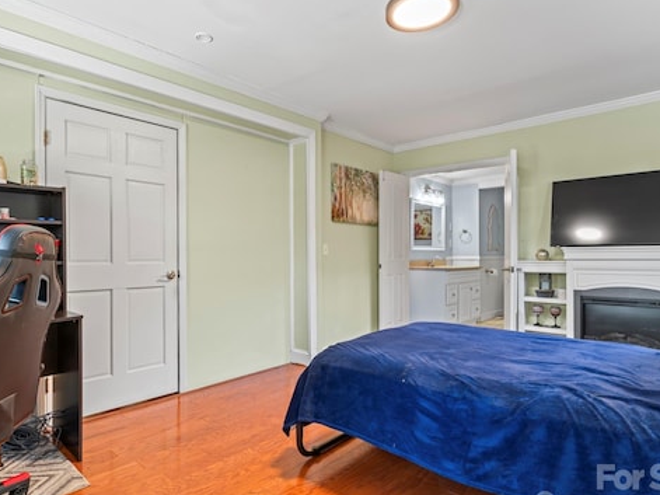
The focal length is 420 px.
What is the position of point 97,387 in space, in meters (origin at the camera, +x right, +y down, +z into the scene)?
(-1.66, 1.00, 2.87)

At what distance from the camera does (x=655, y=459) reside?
1.37 meters

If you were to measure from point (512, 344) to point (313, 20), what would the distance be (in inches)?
88.4

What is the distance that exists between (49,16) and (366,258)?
3.85 m

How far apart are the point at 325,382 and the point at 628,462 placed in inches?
48.2

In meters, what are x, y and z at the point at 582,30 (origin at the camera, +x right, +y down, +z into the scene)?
(1.61, -1.40, 2.89)

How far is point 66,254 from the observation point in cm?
246

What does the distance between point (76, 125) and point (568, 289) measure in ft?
14.5

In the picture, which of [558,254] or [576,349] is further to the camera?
[558,254]

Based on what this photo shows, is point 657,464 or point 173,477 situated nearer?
point 657,464

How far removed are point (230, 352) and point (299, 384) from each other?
5.52ft

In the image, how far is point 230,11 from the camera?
2485 millimetres

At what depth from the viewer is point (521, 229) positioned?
4719mm

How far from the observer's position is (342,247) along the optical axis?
488 centimetres

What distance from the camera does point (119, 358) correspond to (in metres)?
3.01

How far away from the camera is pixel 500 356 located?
85.8 inches

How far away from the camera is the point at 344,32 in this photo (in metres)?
2.79

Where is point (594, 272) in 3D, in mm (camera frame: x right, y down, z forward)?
(2398, 231, 4106)

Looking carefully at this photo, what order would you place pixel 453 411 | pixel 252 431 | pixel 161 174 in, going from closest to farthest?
pixel 453 411 < pixel 252 431 < pixel 161 174

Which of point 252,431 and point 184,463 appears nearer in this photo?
point 184,463

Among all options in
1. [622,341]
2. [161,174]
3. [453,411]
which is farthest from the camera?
[622,341]

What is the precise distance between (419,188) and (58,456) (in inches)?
236

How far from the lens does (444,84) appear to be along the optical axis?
3696 millimetres
